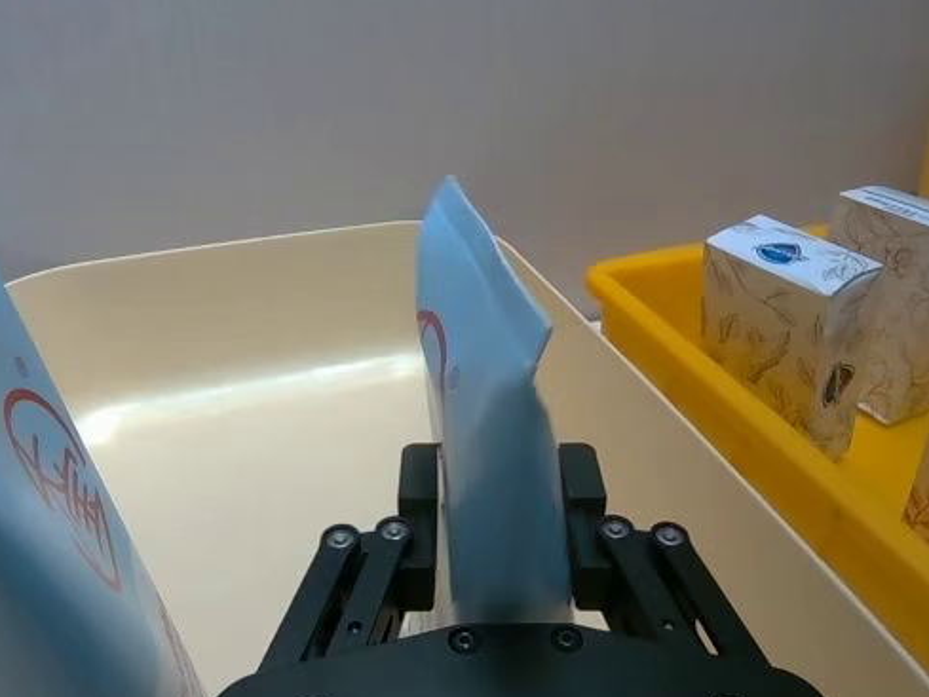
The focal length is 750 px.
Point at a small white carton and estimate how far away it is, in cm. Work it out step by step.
Location: (789, 297)
Edges: (701, 318), (864, 348)
Apparent span = sqrt((864 - 701)**2 + (348 - 318)**2) = 166 px
Real span ~ 6.5 cm
Distance = focal length * real span / apparent span = 750 * 6.5 / 166 = 29.4 cm
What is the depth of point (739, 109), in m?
0.43
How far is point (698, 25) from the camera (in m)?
0.40
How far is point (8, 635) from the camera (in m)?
0.10
